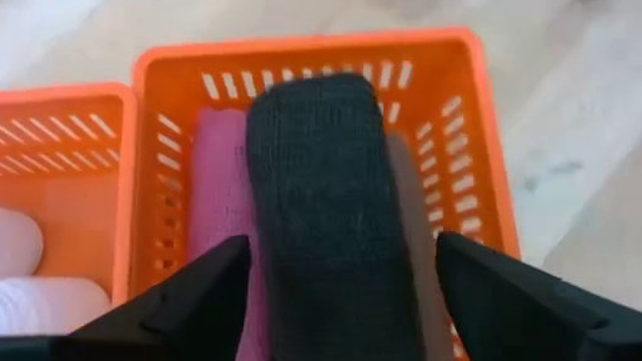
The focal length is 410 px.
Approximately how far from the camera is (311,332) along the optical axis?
107 millimetres

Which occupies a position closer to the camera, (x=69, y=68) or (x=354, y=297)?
(x=354, y=297)

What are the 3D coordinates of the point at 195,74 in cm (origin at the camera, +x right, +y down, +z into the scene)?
(-4.2, -3.5, 13.2)

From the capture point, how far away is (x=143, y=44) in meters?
0.194

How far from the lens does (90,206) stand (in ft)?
0.570

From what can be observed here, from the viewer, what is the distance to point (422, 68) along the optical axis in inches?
5.43

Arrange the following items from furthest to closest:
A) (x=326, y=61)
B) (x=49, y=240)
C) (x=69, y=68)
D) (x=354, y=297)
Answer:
(x=69, y=68), (x=49, y=240), (x=326, y=61), (x=354, y=297)

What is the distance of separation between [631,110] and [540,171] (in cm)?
5.4

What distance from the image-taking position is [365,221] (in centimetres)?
10.9

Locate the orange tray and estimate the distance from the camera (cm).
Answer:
[454, 134], 13.9 cm

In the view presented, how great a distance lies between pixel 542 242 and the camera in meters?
0.175

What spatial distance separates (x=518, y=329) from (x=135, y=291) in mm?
101

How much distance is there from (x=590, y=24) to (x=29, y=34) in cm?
27.7

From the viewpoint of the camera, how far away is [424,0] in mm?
201

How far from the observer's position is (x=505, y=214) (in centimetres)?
11.9

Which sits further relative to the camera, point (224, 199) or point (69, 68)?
point (69, 68)

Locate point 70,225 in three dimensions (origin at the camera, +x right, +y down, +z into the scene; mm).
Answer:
(-109, 20, 172)

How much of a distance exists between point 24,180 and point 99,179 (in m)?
0.035
